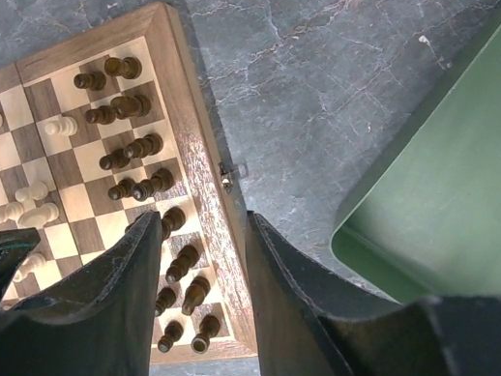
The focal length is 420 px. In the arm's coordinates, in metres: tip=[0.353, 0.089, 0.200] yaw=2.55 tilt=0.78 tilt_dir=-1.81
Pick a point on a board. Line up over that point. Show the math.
Board: at (29, 90)
Where the gripper would land: (283, 157)
Offset right in the picture ~ -0.212 m
Offset up in the picture ~ 0.055 m
Picture right, in the arm's axes = (cos(yaw), sin(yaw)) = (cos(2.55), sin(2.55)) = (-0.830, 0.558)
Picture up, in the arm's axes = (-sin(yaw), cos(yaw)) = (-0.558, -0.830)
Move = offset right * picture right + offset up * picture up = -0.212 * (-0.830, 0.558) + 0.055 * (-0.558, -0.830) = (0.145, -0.164) m
New position = tip + move = (0.353, 0.089) + (0.145, -0.164) = (0.498, -0.075) m
Length of the move = sqrt(0.145**2 + (-0.164)**2) = 0.219 m
Lined up before moving (within 0.02 m)? 0.219 >= 0.02, so no
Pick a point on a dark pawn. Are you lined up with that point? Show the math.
Dark pawn: at (174, 331)
Where the gripper would land: (283, 157)
Offset right in the picture ~ -0.082 m
Offset up in the picture ~ -0.145 m
Picture right, in the arm's axes = (cos(yaw), sin(yaw)) = (cos(2.55), sin(2.55)) = (-0.830, 0.558)
Picture up, in the arm's axes = (-sin(yaw), cos(yaw)) = (-0.558, -0.830)
Move = offset right * picture right + offset up * picture up = -0.082 * (-0.830, 0.558) + (-0.145) * (-0.558, -0.830) = (0.149, 0.075) m
New position = tip + move = (0.353, 0.089) + (0.149, 0.075) = (0.502, 0.164) m
Length of the move = sqrt(0.149**2 + 0.075**2) = 0.167 m
Lined up (within 0.02 m)? 0.167 >= 0.02, so no
